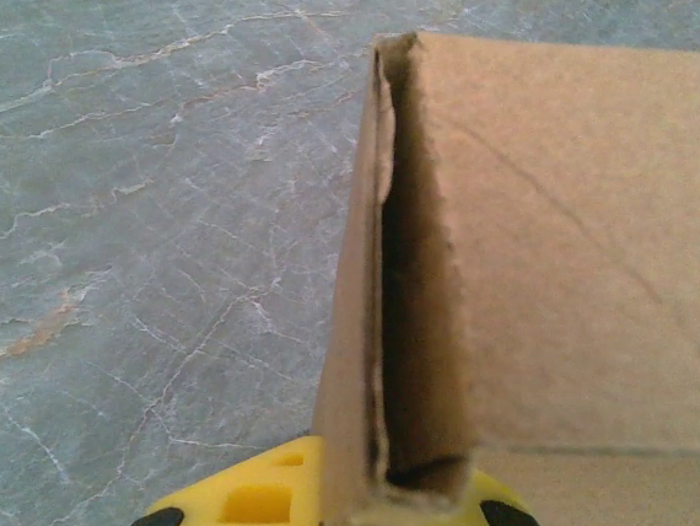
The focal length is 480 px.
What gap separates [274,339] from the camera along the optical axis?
17.4 cm

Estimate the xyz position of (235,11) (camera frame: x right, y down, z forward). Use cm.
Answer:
(-6.3, -13.7, 26.1)

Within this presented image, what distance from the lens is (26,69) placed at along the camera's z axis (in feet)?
0.665

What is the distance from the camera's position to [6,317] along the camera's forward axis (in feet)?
0.497

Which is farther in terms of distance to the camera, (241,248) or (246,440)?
(241,248)

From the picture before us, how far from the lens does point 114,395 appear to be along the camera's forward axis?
0.150 m

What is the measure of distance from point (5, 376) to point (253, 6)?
0.224 meters

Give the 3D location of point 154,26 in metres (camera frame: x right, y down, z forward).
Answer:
(-0.098, -0.118, 0.238)

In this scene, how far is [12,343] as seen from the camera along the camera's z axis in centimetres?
14.8

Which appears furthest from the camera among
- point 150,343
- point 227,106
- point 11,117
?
point 227,106

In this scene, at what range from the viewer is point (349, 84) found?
0.257 m

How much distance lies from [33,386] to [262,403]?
0.235 feet

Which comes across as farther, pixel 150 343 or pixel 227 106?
pixel 227 106

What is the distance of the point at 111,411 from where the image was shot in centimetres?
14.7

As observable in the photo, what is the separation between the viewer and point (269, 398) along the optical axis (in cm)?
16.4

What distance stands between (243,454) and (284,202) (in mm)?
103

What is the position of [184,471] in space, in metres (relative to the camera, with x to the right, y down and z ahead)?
(-0.051, 0.064, 0.145)

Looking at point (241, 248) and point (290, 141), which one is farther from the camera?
point (290, 141)

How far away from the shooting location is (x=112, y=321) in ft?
0.528

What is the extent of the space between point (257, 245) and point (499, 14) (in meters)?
0.260

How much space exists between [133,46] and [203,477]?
19.8cm

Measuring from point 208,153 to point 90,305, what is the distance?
0.271ft

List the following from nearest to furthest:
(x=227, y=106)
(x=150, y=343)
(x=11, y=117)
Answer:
(x=150, y=343) < (x=11, y=117) < (x=227, y=106)
